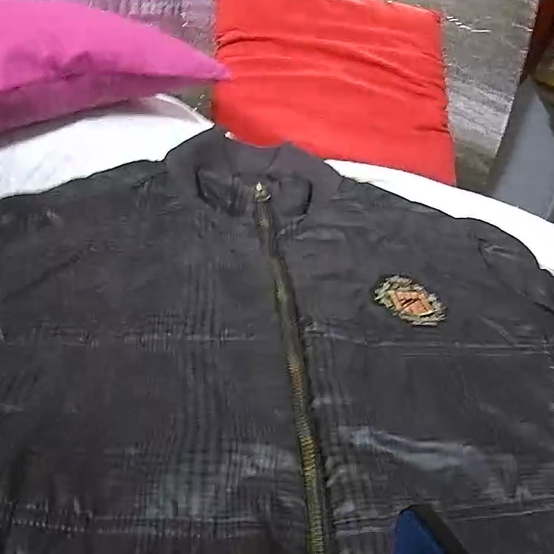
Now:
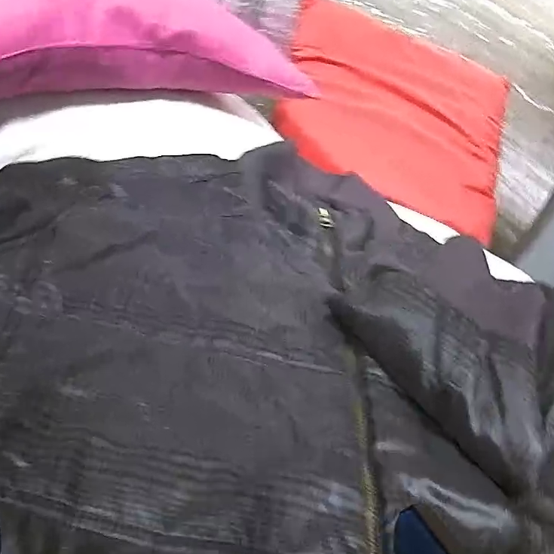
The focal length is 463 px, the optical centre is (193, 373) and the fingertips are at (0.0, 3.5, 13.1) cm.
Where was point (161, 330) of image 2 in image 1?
[93, 336]
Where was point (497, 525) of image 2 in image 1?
[460, 462]
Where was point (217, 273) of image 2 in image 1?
[149, 271]
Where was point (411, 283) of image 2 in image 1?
[352, 236]
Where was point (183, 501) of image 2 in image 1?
[113, 487]
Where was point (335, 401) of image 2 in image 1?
[269, 367]
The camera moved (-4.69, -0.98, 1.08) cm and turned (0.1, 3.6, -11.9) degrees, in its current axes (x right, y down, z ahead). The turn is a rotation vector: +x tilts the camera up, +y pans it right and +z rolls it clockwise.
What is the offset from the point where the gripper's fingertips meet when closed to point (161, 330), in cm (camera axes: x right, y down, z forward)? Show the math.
Same point in image 1: (93, 336)
Lens distortion: small
Without the rotation = (93, 336) rotated by (-0.1, -3.6, 11.9) degrees = (72, 313)
Parallax in x = 72 - 161 = -89 px
Pixels from centre = 72 - 193 = -121 px
Depth = (focal length · move right - pixels from centre · move ahead) / parallax = (463 · (-4.69) - (-121) · 1.08) / (-89) = (-2171.47 - (-130.68)) / (-89) = -2040.79 / (-89) = 22.9 cm
Right of the camera = (x - centre x) · depth / focal length = (161 - 193) · 22.9 / 463 = -1.6 cm
Down from the camera = (y - centre y) · depth / focal length = (330 - 373) · 22.9 / 463 = -2.1 cm
From the fingertips = (right, down, depth) - fingertips = (-1.6, -2.1, 22.9) - (0.0, 3.5, 13.1) = (-1.6, -5.6, 9.8) cm
Is that point where the fingertips would close? no
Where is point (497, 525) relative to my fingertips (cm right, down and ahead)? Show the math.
Same point in image 1: (460, 462)
Lens distortion: too large to triangulate
Depth by eye ≈ 18.1 cm
Right of the camera ≈ 14.9 cm
Down from the camera ≈ 7.4 cm
From the fingertips = (right, down, depth) - fingertips = (14.9, 7.4, 18.1) - (0.0, 3.5, 13.1) = (14.9, 3.9, 5.0) cm
Is that point where the fingertips would close? no
